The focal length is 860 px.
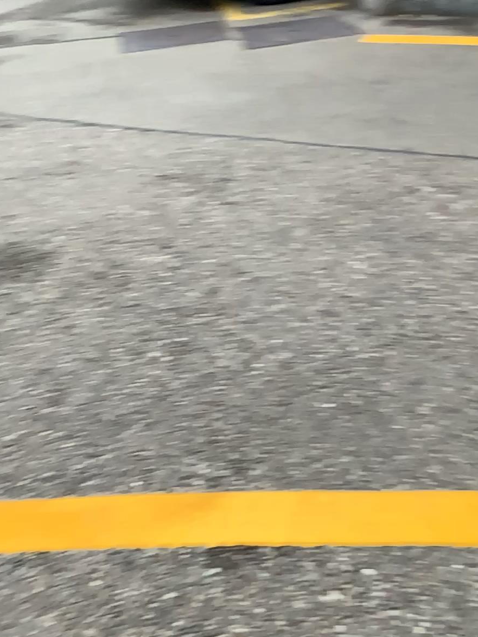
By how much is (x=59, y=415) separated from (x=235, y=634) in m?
0.86

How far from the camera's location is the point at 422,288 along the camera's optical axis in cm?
254

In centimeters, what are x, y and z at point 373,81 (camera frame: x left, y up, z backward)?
(-69, 121, -437)

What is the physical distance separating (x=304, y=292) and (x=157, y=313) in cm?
45

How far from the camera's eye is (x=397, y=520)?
5.80ft

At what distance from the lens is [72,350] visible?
8.20ft

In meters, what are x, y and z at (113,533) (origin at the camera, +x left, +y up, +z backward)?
(0.27, -0.46, -1.85)

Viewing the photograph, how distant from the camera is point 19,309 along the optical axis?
275 centimetres

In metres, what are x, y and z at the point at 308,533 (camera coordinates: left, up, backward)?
(-0.14, -0.44, -1.78)

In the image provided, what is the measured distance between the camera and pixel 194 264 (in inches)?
112

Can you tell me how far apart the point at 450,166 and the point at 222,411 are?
5.36 ft

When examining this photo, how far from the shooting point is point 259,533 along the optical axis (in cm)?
179

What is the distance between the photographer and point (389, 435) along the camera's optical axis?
201 centimetres

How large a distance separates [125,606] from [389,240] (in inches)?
62.5

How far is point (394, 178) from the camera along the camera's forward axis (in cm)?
326

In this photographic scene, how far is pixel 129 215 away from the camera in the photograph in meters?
3.28
